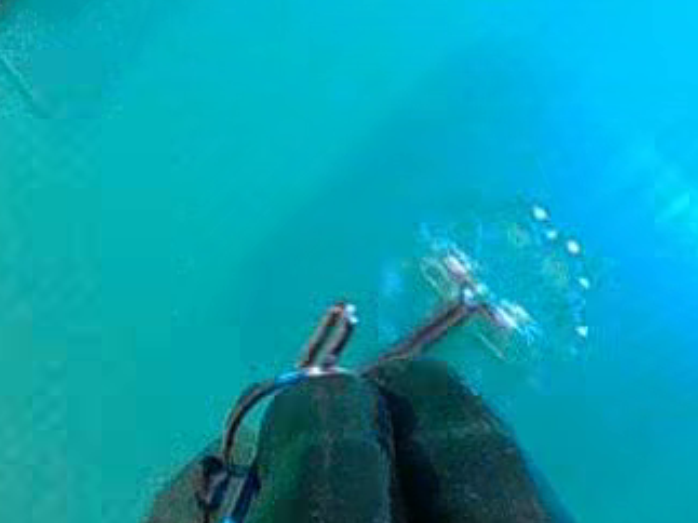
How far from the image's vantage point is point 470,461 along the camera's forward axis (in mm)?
75

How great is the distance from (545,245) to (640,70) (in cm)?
2.7

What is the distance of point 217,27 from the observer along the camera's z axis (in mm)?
141

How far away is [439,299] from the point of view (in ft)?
0.40

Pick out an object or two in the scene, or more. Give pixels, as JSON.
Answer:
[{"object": "key ring", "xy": [249, 428]}]

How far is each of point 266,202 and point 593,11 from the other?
0.173 ft

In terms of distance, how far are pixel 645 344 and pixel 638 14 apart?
0.04m

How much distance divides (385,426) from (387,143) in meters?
0.05

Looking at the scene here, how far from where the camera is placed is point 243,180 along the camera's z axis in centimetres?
13.4

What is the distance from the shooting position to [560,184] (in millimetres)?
122

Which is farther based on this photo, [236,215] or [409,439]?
[236,215]

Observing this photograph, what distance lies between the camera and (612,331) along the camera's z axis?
4.57 inches

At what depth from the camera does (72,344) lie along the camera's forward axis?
135mm

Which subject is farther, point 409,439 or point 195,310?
point 195,310

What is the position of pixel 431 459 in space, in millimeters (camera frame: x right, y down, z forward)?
(7, 18, 77)

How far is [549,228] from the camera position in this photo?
121 millimetres

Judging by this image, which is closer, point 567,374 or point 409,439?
point 409,439

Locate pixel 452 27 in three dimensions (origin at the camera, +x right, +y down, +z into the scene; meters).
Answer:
(0.015, -0.033, 0.130)
